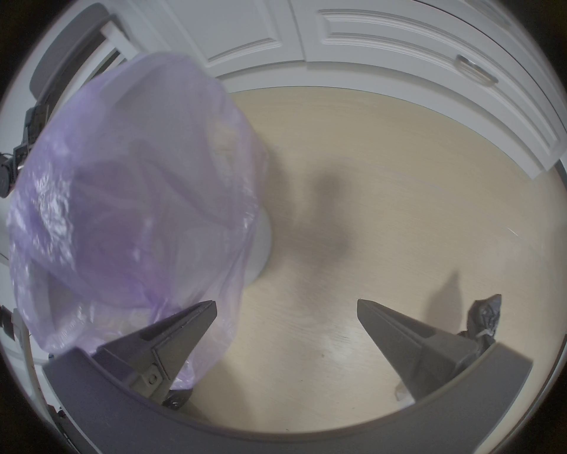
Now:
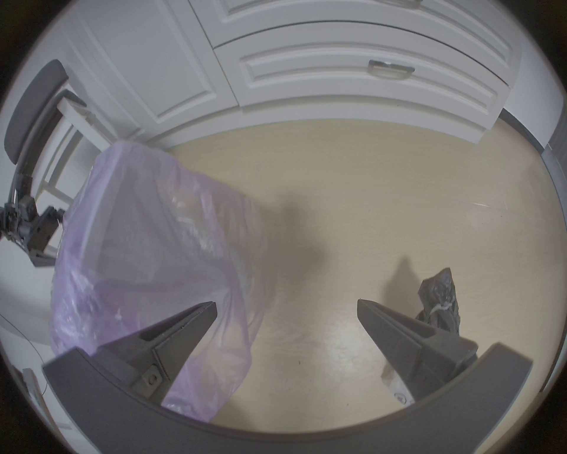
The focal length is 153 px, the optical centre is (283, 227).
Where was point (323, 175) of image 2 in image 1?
[393, 156]
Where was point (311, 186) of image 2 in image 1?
[378, 165]
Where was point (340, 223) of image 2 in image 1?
[404, 213]
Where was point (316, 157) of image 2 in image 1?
[386, 135]
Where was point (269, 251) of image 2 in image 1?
[319, 225]
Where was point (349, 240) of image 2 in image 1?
[410, 236]
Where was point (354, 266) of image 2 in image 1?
[409, 265]
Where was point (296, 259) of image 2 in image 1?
[349, 241]
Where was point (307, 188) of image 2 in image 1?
[374, 165]
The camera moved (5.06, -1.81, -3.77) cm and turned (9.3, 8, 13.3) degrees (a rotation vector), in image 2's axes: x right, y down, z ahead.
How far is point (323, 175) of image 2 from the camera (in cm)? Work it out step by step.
Same point in image 1: (393, 156)
Lens distortion: too large to triangulate
Depth ≈ 31.1 cm
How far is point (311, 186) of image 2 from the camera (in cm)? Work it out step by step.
Same point in image 1: (378, 165)
Lens distortion: too large to triangulate
Depth ≈ 30.7 cm
